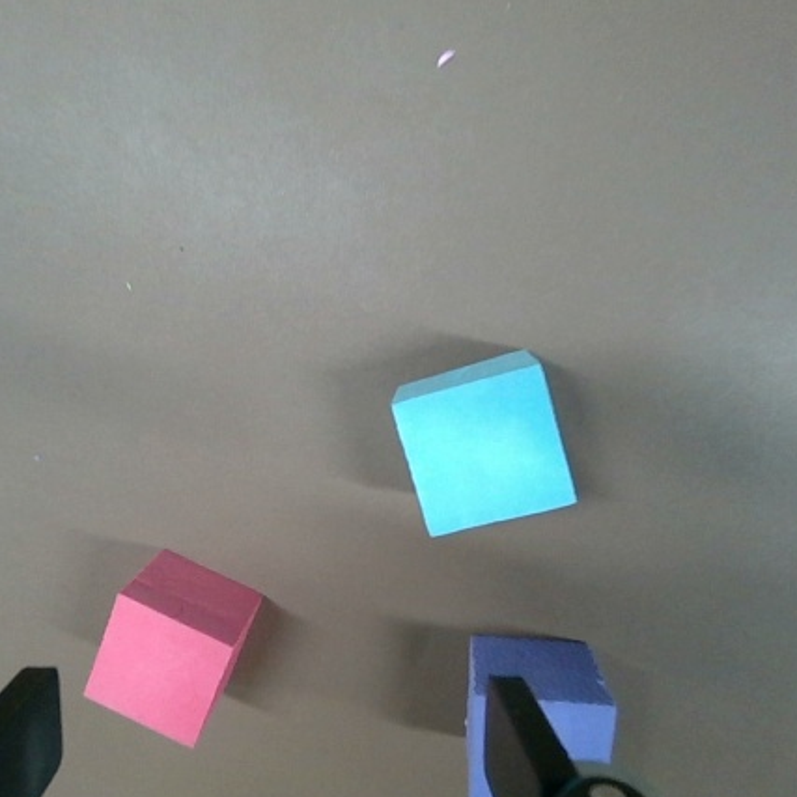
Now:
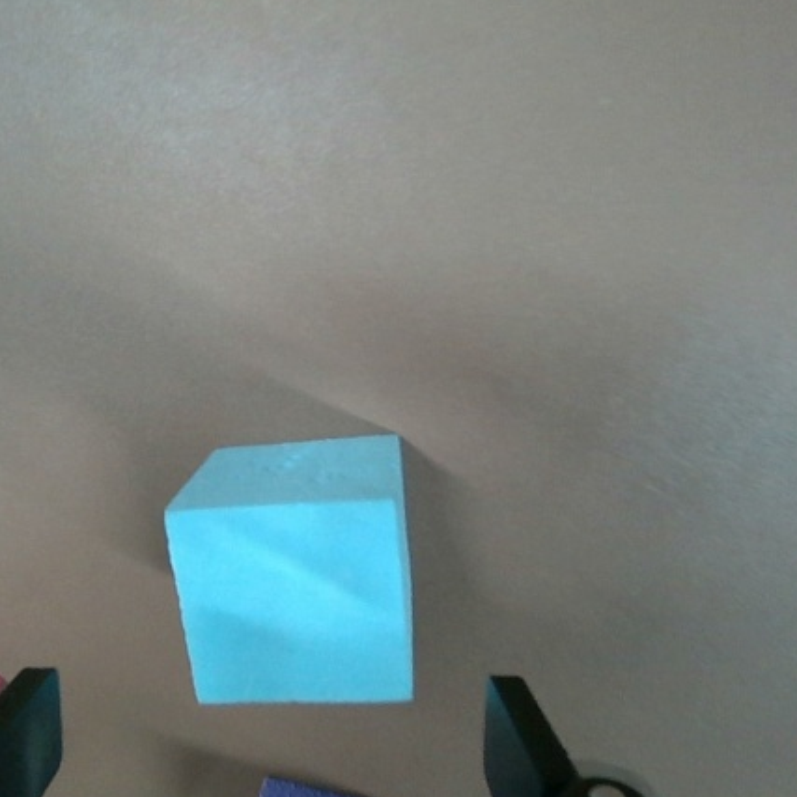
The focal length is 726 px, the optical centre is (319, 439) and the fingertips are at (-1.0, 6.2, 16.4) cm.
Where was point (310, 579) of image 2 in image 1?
[493, 429]
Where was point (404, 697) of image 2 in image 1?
[571, 502]
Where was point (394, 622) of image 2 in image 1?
[555, 447]
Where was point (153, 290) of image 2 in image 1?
[341, 285]
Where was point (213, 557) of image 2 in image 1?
[427, 427]
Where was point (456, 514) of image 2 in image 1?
[579, 396]
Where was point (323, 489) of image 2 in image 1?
[490, 371]
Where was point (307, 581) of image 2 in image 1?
[491, 431]
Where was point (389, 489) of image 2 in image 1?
[535, 362]
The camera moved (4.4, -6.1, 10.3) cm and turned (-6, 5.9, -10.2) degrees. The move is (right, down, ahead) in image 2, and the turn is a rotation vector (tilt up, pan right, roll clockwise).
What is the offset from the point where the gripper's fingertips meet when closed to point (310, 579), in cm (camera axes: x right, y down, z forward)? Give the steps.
Same point in image 1: (493, 429)
Lens distortion: small
With the camera's turn undone = (493, 429) rotated by (6, -5.9, 10.2) degrees = (422, 378)
Disparity in y = 378 - 579 = -201 px
Pixels from centre = 378 - 439 = -61 px
Depth = (focal length × move down - pixels from centre × move ahead) / disparity = (726 × (-6.1) - (-61) × 10.3) / (-201) = (-4428.6 - (-628.3)) / (-201) = -3800.3 / (-201) = 18.9 cm
Right of the camera = (x - centre x) × depth / focal length = (310 - 319) × 18.9 / 726 = -0.2 cm
Down from the camera = (y - centre y) × depth / focal length = (579 - 439) × 18.9 / 726 = 3.6 cm
From the fingertips = (right, down, depth) - fingertips = (-0.2, 3.6, 18.9) - (-1.0, 6.2, 16.4) = (0.8, -2.6, 2.5) cm
Would closing now pinch that exact spot? no
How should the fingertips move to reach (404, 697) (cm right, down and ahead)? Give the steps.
Same point in image 1: (571, 502)
Lens distortion: small
With the camera's turn undone = (571, 502) rotated by (6, -5.9, 10.2) degrees = (481, 461)
Disparity in y = 461 - 697 = -236 px
Pixels from centre = 461 - 439 = 22 px
Depth = (focal length × move down - pixels from centre × move ahead) / disparity = (726 × (-6.1) - 22 × 10.3) / (-236) = (-4428.6 - 226.6) / (-236) = -4655.2 / (-236) = 19.7 cm
Right of the camera = (x - centre x) × depth / focal length = (404 - 319) × 19.7 / 726 = 2.3 cm
Down from the camera = (y - centre y) × depth / focal length = (697 - 439) × 19.7 / 726 = 7.0 cm
From the fingertips = (right, down, depth) - fingertips = (2.3, 7.0, 19.7) - (-1.0, 6.2, 16.4) = (3.3, 0.8, 3.3) cm
Would closing now pinch that exact spot? no
